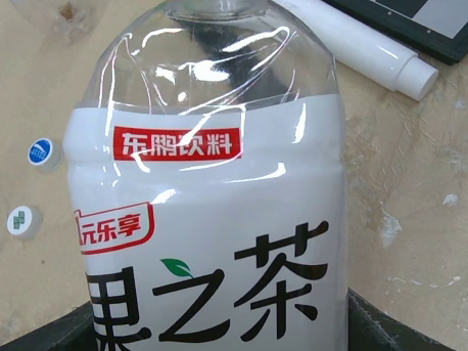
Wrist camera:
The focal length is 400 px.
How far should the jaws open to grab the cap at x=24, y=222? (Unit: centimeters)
Maybe 3.3 cm.

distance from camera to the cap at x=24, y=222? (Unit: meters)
It's roughly 0.368 m from the lens.

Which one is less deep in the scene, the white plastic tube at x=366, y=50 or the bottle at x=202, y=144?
The bottle.

